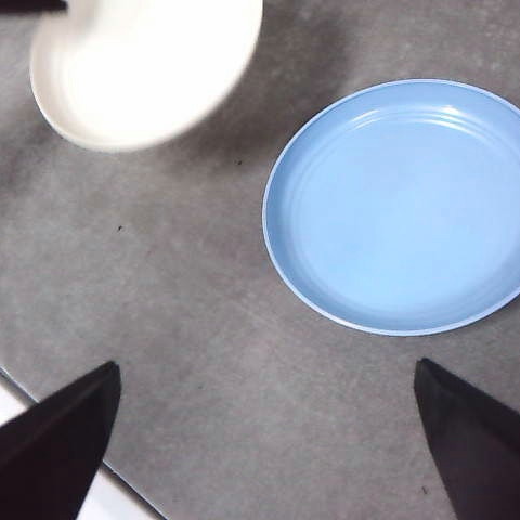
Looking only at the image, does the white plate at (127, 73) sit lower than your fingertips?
no
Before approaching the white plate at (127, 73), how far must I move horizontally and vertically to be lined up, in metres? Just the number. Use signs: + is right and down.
(-0.110, -0.069)
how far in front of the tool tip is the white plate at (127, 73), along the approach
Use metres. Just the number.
0.306
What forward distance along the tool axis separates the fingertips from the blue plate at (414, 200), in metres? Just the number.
0.243
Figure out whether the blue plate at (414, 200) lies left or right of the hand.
right
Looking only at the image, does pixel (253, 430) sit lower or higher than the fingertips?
lower
